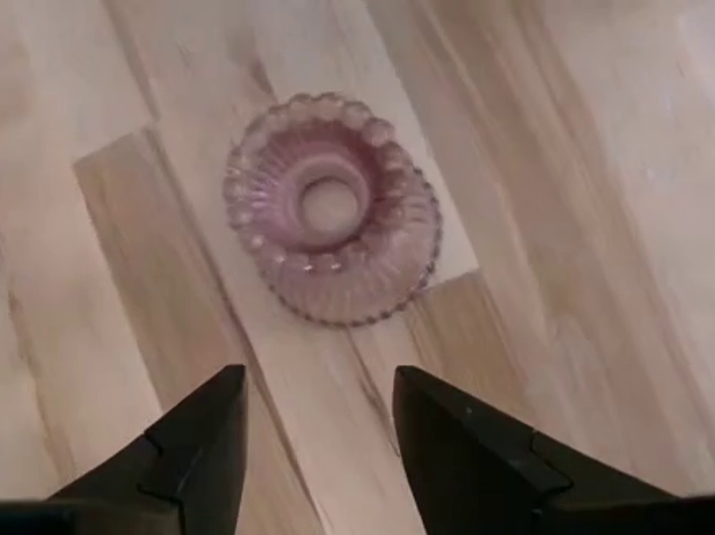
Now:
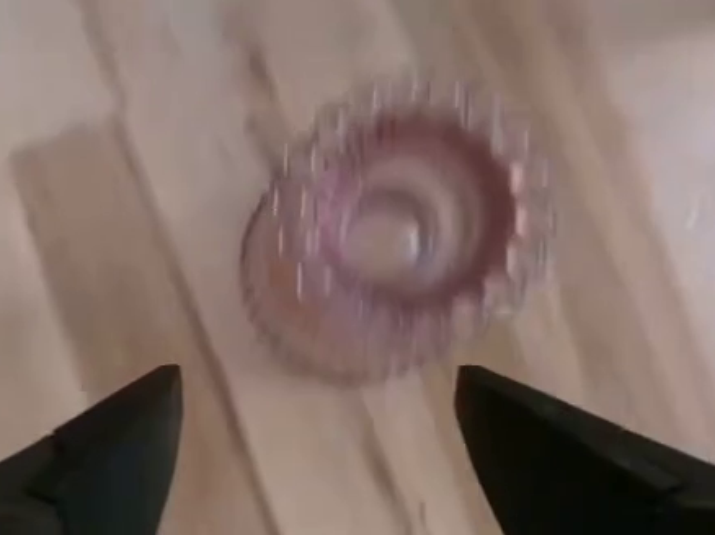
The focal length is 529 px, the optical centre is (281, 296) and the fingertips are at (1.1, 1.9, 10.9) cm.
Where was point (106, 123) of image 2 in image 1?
[144, 134]
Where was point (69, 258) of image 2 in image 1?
[122, 242]
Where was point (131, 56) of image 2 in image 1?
[160, 79]
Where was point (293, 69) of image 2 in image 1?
[286, 75]
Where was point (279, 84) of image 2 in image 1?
[277, 88]
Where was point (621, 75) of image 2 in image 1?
[575, 49]
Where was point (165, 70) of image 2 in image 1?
[187, 88]
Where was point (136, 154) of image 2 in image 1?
[168, 156]
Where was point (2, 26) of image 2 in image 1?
[63, 65]
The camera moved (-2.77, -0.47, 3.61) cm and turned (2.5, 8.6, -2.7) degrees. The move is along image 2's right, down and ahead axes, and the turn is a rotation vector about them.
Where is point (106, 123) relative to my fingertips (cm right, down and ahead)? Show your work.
In image 1: (144, 134)
Lens distortion: small
Without the rotation = (144, 134) rotated by (-2.5, -8.6, 2.7) degrees = (65, 143)
Shift in x = 65 - 106 = -41 px
Pixels from centre = 65 - 281 = -216 px
Depth = (focal length * move right - pixels from centre * move ahead) / shift = (529 * (-2.77) - (-216) * 3.61) / (-41) = (-1465.33 - (-779.76)) / (-41) = -685.57 / (-41) = 16.7 cm
Right of the camera = (x - centre x) * depth / focal length = (106 - 281) * 16.7 / 529 = -5.5 cm
Down from the camera = (y - centre y) * depth / focal length = (123 - 296) * 16.7 / 529 = -5.5 cm
From the fingertips = (right, down, depth) - fingertips = (-5.5, -5.5, 16.7) - (1.1, 1.9, 10.9) = (-6.6, -7.4, 5.8) cm
Would closing now pinch that exact spot? no
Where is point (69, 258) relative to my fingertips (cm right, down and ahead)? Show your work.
In image 1: (122, 242)
Lens distortion: small
Without the rotation = (122, 242) rotated by (-2.5, -8.6, 2.7) degrees = (34, 253)
Shift in x = 34 - 69 = -35 px
Pixels from centre = 34 - 281 = -247 px
Depth = (focal length * move right - pixels from centre * move ahead) / shift = (529 * (-2.77) - (-247) * 3.61) / (-35) = (-1465.33 - (-891.67)) / (-35) = -573.66 / (-35) = 16.4 cm
Right of the camera = (x - centre x) * depth / focal length = (69 - 281) * 16.4 / 529 = -6.6 cm
Down from the camera = (y - centre y) * depth / focal length = (258 - 296) * 16.4 / 529 = -1.2 cm
From the fingertips = (right, down, depth) - fingertips = (-6.6, -1.2, 16.4) - (1.1, 1.9, 10.9) = (-7.7, -3.1, 5.5) cm
Would closing now pinch that exact spot? no
